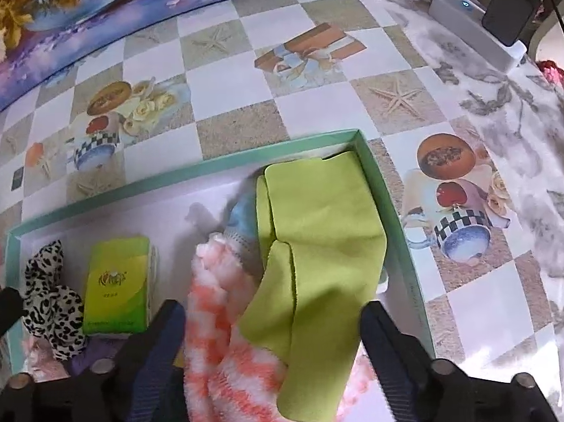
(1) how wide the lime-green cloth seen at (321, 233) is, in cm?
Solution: Just about 5.2 cm.
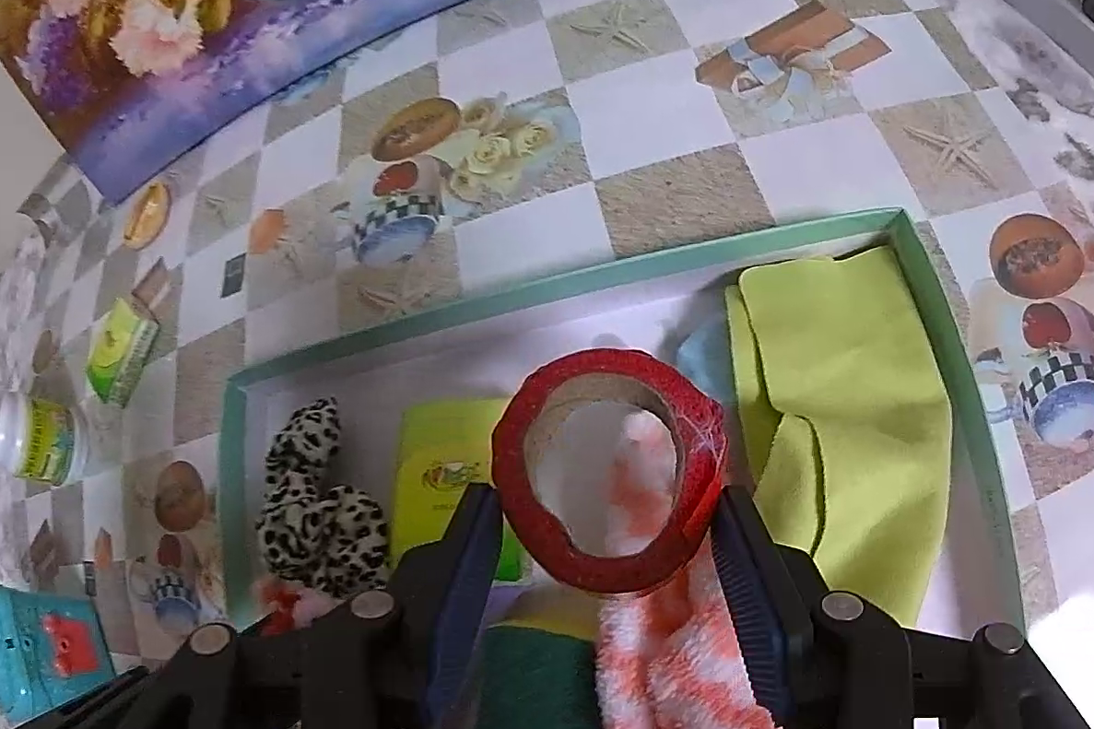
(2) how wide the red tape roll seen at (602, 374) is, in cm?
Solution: Just about 5.0 cm.
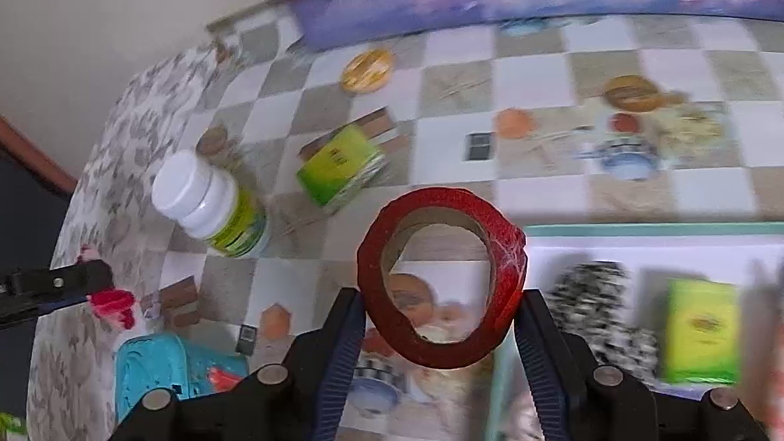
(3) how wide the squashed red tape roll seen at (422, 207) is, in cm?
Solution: Just about 5.1 cm.
